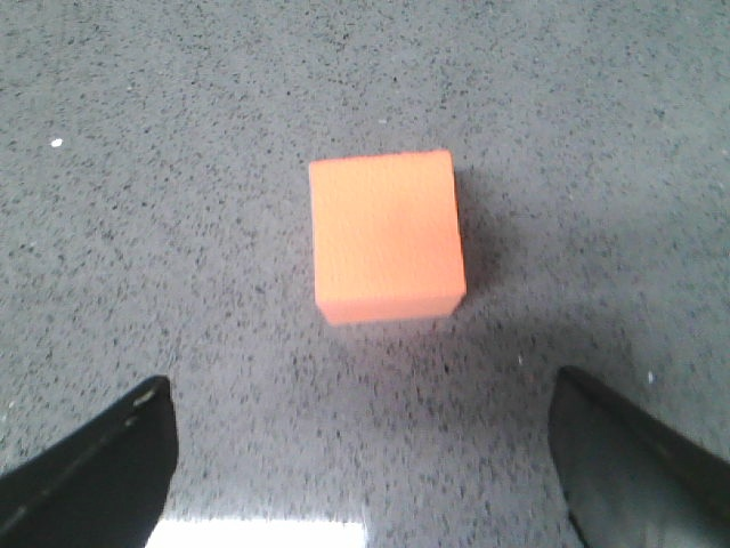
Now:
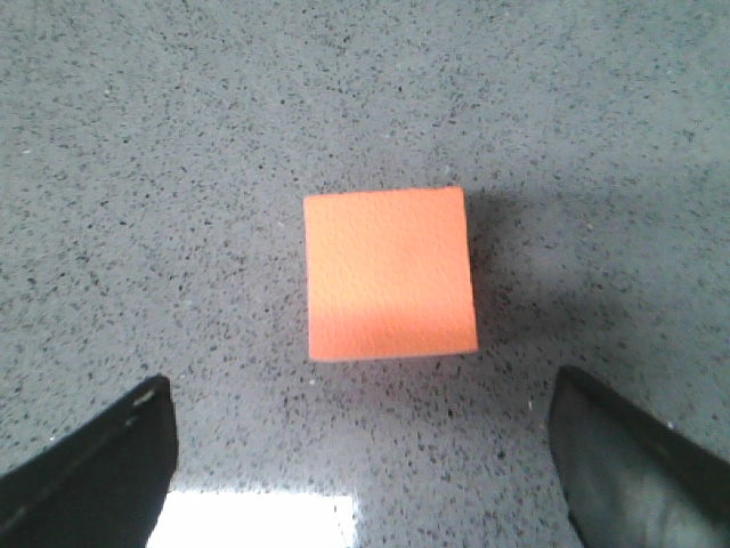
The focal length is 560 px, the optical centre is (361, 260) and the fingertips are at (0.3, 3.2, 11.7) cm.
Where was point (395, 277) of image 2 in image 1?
[391, 230]
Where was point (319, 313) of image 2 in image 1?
[324, 263]
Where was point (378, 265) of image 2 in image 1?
[375, 220]
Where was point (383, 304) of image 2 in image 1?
[381, 253]
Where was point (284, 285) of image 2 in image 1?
[292, 257]
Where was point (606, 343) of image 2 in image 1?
[589, 301]
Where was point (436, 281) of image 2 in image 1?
[428, 232]
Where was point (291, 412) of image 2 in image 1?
[299, 374]
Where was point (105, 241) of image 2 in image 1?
[128, 220]
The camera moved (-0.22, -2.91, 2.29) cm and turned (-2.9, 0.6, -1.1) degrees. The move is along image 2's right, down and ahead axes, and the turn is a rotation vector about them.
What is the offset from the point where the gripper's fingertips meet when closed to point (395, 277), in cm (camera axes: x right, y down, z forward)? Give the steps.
Same point in image 1: (391, 230)
Lens distortion: small
Corrected for the turn = (391, 230) rotated by (2.9, -0.6, 1.1) degrees = (386, 202)
Parallax in y = 202 − 277 = -75 px
Pixels from centre = 202 − 260 = -58 px
Depth = (focal length × move down − pixels from centre × move ahead) / parallax = (560 × (-2.91) − (-58) × 2.29) / (-75) = (-1629.6 − (-132.82)) / (-75) = -1496.78 / (-75) = 20.0 cm
Right of the camera = (x − centre x) × depth / focal length = (395 − 361) × 20.0 / 560 = 1.2 cm
Down from the camera = (y − centre y) × depth / focal length = (277 − 260) × 20.0 / 560 = 0.6 cm
Offset = (right, down, depth) − fingertips = (1.2, 0.6, 20.0) − (0.3, 3.2, 11.7) = (0.9, -2.6, 8.3) cm
Between the fingers? no
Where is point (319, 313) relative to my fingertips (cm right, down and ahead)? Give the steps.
Same point in image 1: (324, 263)
Lens distortion: small
Corrected for the turn = (324, 263) rotated by (2.9, -0.6, 1.1) degrees = (318, 234)
Parallax in y = 234 − 313 = -79 px
Pixels from centre = 234 − 260 = -26 px
Depth = (focal length × move down − pixels from centre × move ahead) / parallax = (560 × (-2.91) − (-26) × 2.29) / (-79) = (-1629.6 − (-59.54)) / (-79) = -1570.06 / (-79) = 19.9 cm
Right of the camera = (x − centre x) × depth / focal length = (319 − 361) × 19.9 / 560 = -1.5 cm
Down from the camera = (y − centre y) × depth / focal length = (313 − 260) × 19.9 / 560 = 1.9 cm
Offset = (right, down, depth) − fingertips = (-1.5, 1.9, 19.9) − (0.3, 3.2, 11.7) = (-1.8, -1.3, 8.2) cm
Between the fingers? no
